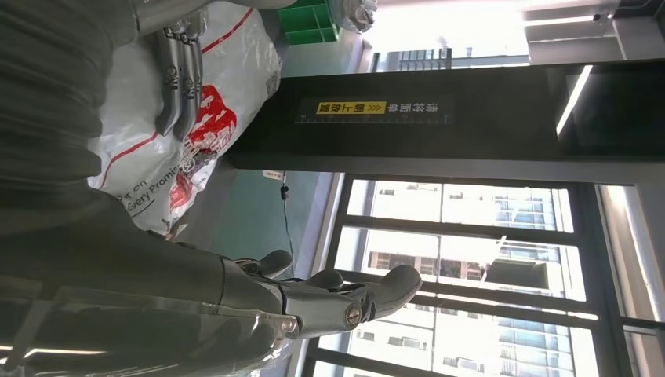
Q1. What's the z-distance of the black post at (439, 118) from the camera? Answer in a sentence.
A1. The z-distance from the camera to the black post at (439, 118) is 40.0 cm.

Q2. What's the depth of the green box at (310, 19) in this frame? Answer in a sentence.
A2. Along the camera's viewing axis, the green box at (310, 19) is 58.0 cm out.

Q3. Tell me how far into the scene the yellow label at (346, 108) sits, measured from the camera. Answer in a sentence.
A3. Along the camera's viewing axis, the yellow label at (346, 108) is 44.7 cm out.

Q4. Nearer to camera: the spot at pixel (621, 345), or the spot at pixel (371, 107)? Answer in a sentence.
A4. Of the spot at pixel (371, 107) and the spot at pixel (621, 345), the one nearer the lens is the spot at pixel (371, 107).

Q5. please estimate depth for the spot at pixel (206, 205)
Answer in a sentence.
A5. The distance from the camera to the spot at pixel (206, 205) is 43.7 cm.

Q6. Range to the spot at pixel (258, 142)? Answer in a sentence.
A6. The picture puts the spot at pixel (258, 142) at a depth of 45.9 cm.

